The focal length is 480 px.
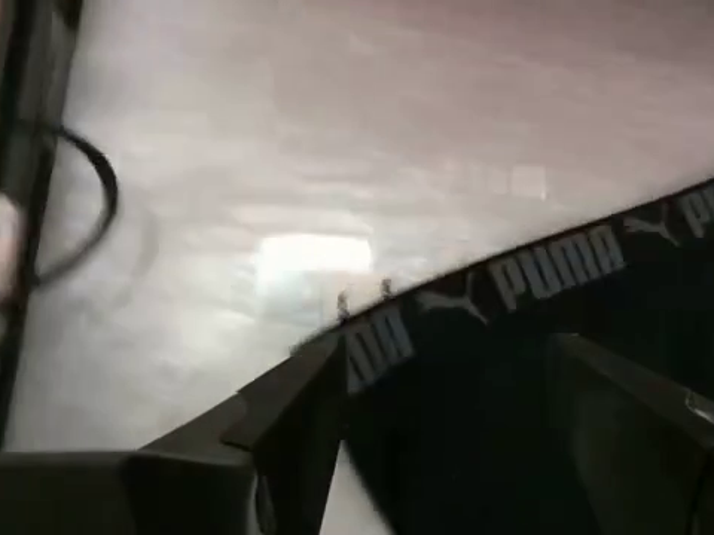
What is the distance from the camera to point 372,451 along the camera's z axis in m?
0.21

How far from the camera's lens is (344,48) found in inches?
9.58

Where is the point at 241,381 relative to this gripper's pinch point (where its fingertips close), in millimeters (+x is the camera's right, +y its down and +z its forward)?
(-70, 29, 106)

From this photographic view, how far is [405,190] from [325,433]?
167 mm

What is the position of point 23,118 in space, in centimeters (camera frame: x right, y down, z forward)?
(-13.1, -5.9, 20.1)

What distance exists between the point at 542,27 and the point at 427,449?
233 mm

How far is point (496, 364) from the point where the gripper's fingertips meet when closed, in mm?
129

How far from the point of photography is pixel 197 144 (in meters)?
0.23

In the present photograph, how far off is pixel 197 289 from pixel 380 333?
0.272ft

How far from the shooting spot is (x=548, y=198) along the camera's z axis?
24.7cm

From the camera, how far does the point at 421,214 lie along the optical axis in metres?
0.24

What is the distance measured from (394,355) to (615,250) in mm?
132

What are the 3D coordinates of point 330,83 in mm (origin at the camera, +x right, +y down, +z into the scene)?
(-12, -90, 240)

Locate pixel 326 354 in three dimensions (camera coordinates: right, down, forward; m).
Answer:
(-0.006, 0.017, 0.092)

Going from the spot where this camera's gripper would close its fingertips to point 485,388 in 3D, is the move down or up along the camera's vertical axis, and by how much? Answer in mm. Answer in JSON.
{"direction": "down", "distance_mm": 37}

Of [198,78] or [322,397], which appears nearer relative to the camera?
[322,397]

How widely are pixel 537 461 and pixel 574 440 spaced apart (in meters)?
0.15

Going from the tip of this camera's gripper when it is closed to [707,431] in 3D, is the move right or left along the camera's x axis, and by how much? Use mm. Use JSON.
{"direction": "right", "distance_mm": 25}

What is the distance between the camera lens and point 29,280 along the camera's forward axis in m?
0.21

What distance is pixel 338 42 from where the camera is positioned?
0.24m

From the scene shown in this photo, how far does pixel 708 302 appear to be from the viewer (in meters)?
0.25

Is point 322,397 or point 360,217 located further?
point 360,217

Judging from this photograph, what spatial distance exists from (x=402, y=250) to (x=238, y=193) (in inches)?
3.15

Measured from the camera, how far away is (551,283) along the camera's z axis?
23.6cm

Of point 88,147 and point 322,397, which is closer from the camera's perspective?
point 322,397
